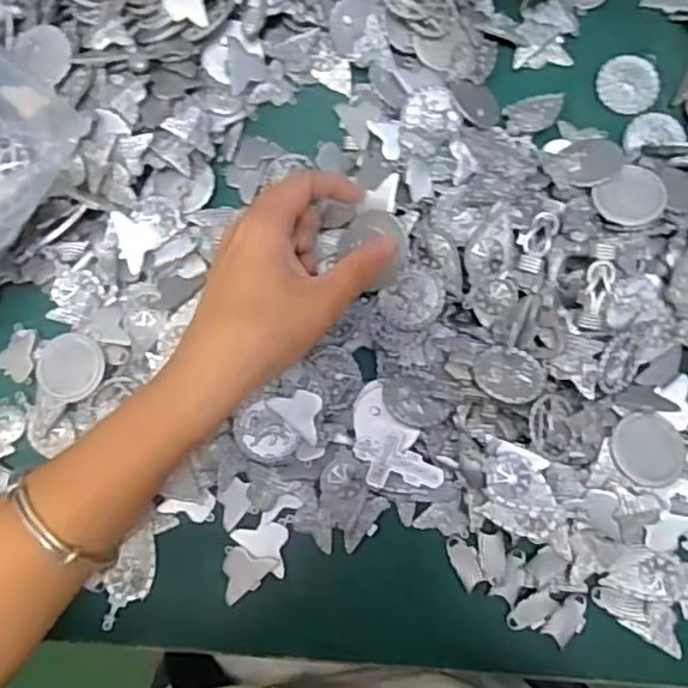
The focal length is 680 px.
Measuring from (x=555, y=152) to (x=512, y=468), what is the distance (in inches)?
7.54

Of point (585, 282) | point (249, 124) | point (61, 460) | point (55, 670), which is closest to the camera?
point (61, 460)

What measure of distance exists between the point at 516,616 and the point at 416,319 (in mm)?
172

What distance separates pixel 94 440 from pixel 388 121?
249 millimetres

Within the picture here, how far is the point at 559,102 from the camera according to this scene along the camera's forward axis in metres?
0.429

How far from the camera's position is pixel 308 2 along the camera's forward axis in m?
0.408

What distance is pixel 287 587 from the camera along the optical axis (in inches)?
15.19

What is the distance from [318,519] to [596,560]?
15.4 cm

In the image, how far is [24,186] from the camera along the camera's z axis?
0.374m

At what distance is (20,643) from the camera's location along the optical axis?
30.9cm

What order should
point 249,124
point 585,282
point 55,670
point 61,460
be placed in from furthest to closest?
1. point 55,670
2. point 249,124
3. point 585,282
4. point 61,460

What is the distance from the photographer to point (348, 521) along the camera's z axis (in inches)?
14.99

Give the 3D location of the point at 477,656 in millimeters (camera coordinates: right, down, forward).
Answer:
(75, 175, 382)

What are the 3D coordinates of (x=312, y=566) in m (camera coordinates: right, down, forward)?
(-0.018, 0.126, 0.387)

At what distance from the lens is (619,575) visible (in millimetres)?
376

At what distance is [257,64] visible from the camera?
1.389 feet

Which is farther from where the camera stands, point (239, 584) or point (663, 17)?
point (663, 17)

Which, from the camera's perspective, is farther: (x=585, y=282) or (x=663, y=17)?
(x=663, y=17)

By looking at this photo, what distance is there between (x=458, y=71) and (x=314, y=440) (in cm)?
24.2

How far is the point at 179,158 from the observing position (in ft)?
1.341

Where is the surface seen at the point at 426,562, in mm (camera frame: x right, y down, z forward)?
(46, 123, 385)

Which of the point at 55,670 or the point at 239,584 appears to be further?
the point at 55,670

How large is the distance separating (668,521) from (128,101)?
0.384m
